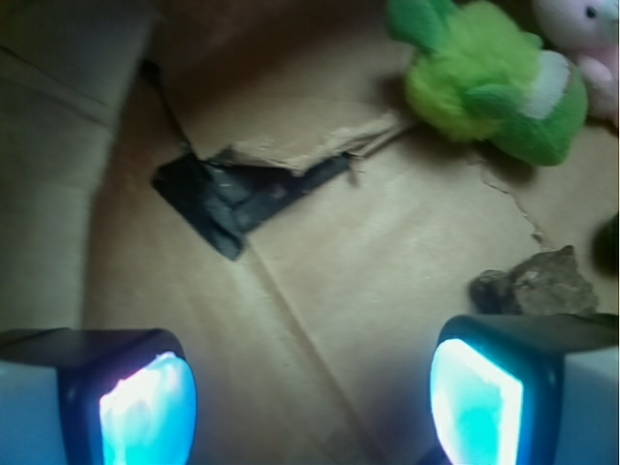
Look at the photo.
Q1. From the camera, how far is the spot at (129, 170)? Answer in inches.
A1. 5.4 inches.

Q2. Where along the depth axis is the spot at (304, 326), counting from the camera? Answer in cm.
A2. 11.7 centimetres.

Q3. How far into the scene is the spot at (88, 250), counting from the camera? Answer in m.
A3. 0.132 metres.

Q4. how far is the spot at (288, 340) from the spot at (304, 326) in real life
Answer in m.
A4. 0.008 metres.

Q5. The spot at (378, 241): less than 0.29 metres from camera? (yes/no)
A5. Yes.

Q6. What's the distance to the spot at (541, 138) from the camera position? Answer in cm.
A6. 9.7 centimetres.

